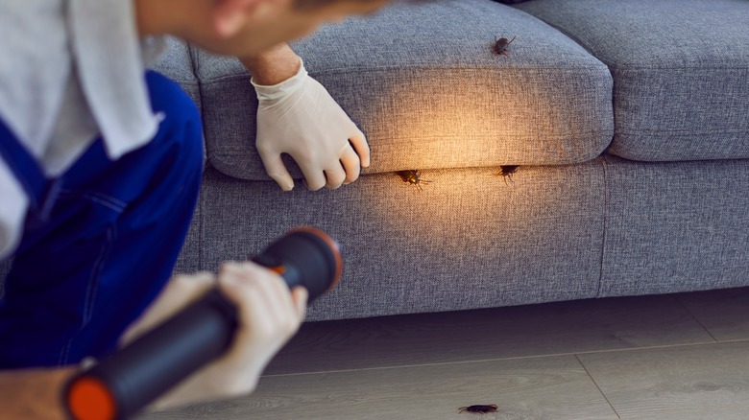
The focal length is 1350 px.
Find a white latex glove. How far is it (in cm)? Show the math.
Pixel: (251, 336)
Edges: (149, 408), (302, 288)
Apparent span = sqrt((302 - 149)^2 + (408 - 288)^2) = 194 px
Actual span ≈ 14.0 cm
Distance from the camera = focal length * actual span / apparent span = 1350 * 14.0 / 194 = 97.4 cm
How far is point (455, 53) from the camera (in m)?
1.422
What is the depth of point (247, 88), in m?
1.378
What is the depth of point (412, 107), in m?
1.404
